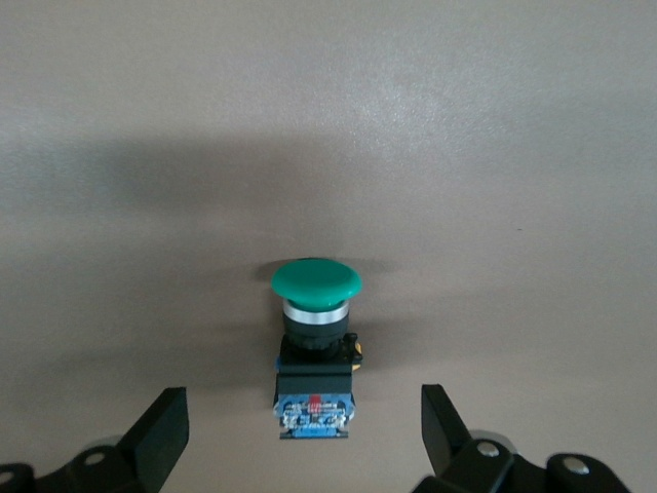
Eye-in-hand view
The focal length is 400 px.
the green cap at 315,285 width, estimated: 38mm
